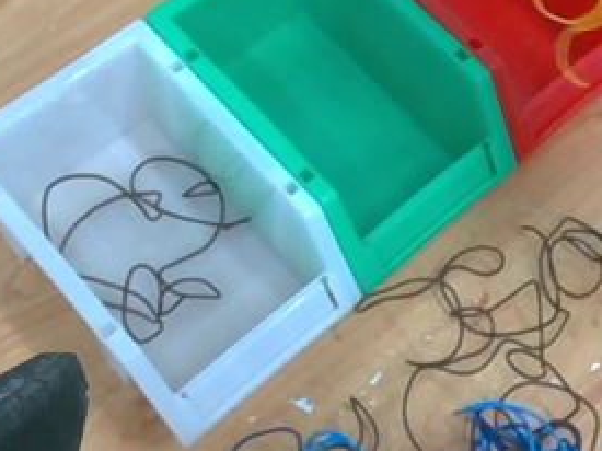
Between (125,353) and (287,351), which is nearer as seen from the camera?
(125,353)

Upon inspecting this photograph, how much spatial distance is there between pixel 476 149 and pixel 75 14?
0.854ft

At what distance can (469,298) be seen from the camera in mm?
534

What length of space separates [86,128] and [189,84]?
0.230 feet

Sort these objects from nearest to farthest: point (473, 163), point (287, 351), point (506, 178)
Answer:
point (287, 351) → point (473, 163) → point (506, 178)

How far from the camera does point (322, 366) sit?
0.51m

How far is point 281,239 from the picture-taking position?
51.0 centimetres

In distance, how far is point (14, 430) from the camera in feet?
0.40

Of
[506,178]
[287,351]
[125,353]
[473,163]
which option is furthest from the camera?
[506,178]

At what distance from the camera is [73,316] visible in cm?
51.7

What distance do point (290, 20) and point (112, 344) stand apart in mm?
255

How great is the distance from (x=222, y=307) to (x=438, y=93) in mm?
170

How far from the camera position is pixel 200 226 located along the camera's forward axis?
53.8 centimetres

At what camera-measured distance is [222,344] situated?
51.2 centimetres

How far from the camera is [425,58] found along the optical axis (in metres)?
0.52

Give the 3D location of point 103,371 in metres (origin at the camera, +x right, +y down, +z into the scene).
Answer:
(-0.104, 0.078, 0.506)

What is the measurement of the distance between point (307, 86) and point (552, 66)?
0.513ft

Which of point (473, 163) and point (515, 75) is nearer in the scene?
point (473, 163)

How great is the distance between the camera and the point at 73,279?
445 millimetres

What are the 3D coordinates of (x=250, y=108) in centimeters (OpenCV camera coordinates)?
(-2.5, -5.9, 48.4)

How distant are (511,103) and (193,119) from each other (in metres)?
0.17

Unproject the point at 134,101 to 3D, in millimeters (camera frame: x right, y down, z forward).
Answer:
(-92, -68, 538)
